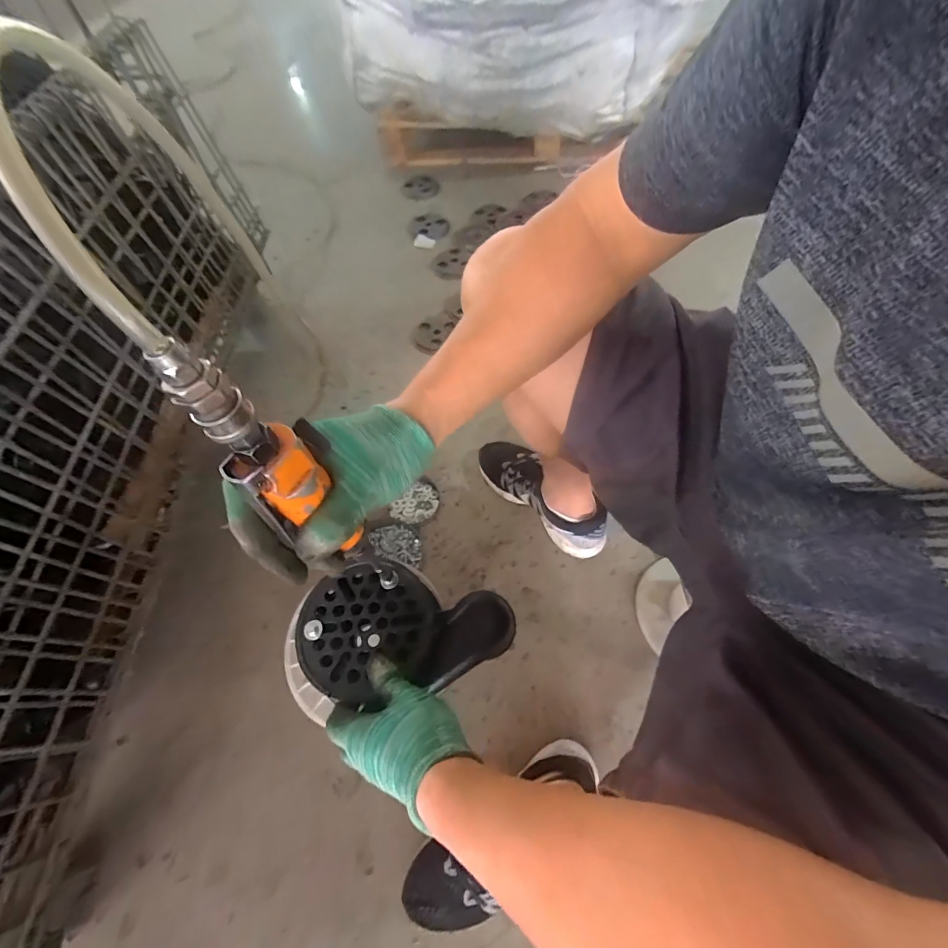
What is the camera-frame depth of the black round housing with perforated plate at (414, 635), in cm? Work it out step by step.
Edges: (285, 675), (512, 608)
True span across the view ≈ 24.9 cm
Span in the image = √((512 - 285)² + (675 - 608)²) = 237 px
Focal length ≈ 410 px
Distance from the camera = focal length · true span / span in the image = 410 · 24.9 / 237 = 43.1 cm
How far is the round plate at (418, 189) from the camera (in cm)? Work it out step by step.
Edges: (401, 190), (440, 184)
True span across the view ≈ 13.3 cm
Span in the image = √((440 - 401)² + (190 - 184)²) = 39 px
Distance from the camera = focal length · true span / span in the image = 410 · 13.3 / 39 = 139.8 cm
